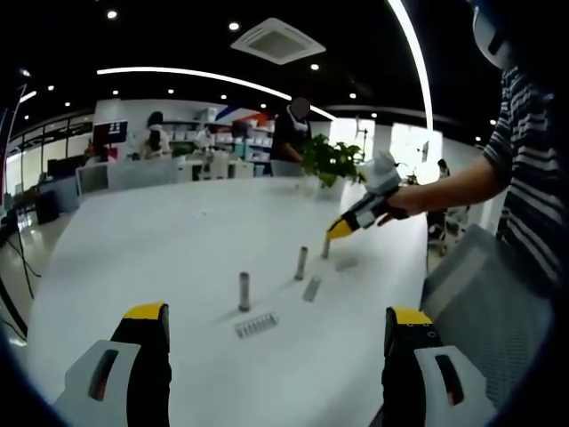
<question>How far away does the potted plant at x=333, y=160 sit from the point where this was shot? Tell me briefly.</question>
<answer>Maybe 87.2 centimeters.</answer>
<question>Is distance camera to the point at x=414, y=211 smaller than 20 centimeters? (Y/N)</question>
<answer>N</answer>
<question>Say the depth of the point at x=212, y=208. Tell me briefly.</question>
<answer>61.1 centimeters from the camera.</answer>
<question>Distance of the potted plant at x=333, y=160 relative to the point at x=420, y=257? Tell me briefly.</question>
<answer>Around 62.6 centimeters, point to point.</answer>
<question>The point at x=317, y=213 or the point at x=420, y=257, farther from camera? Tell me briefly.</question>
<answer>My answer is the point at x=317, y=213.</answer>
<question>How far into the scene is the point at x=222, y=167, counting from the camera? Tell me briefly.</question>
<answer>Roughly 273.9 centimeters.</answer>
